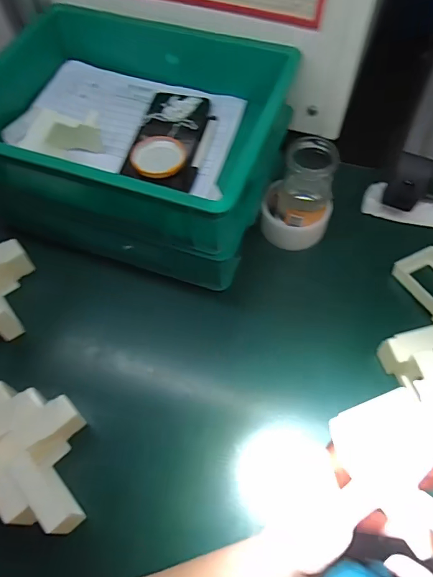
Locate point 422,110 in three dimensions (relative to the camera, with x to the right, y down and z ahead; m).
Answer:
(0.250, -0.216, 0.503)

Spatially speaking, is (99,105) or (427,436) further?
(99,105)

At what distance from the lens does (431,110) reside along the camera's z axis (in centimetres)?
50.1

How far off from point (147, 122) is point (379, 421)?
0.424 m

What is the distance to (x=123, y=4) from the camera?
524 mm

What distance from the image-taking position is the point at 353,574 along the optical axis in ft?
1.168

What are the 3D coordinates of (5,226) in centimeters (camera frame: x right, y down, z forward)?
(-25.6, -7.6, 50.4)

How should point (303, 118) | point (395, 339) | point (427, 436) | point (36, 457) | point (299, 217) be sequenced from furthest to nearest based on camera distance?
point (303, 118) > point (299, 217) > point (395, 339) > point (36, 457) > point (427, 436)

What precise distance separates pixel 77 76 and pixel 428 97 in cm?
45.5

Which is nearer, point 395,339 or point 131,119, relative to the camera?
point 395,339

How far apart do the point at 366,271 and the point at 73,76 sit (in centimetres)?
48.1

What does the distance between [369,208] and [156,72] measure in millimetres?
343

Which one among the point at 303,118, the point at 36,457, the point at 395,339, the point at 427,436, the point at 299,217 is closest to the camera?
the point at 427,436

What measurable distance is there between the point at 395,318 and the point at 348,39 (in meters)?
0.348

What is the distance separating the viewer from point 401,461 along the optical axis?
280mm

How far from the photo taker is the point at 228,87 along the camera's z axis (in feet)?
1.794

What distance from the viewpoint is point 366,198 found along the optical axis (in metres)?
0.548

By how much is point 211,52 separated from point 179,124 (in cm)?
11.3

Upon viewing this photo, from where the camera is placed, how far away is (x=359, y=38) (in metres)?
0.452

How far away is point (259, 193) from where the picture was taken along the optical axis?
488 mm

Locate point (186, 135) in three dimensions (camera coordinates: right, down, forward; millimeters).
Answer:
(-35, -182, 495)

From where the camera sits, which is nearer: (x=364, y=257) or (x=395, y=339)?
(x=395, y=339)

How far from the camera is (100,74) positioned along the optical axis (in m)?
0.572
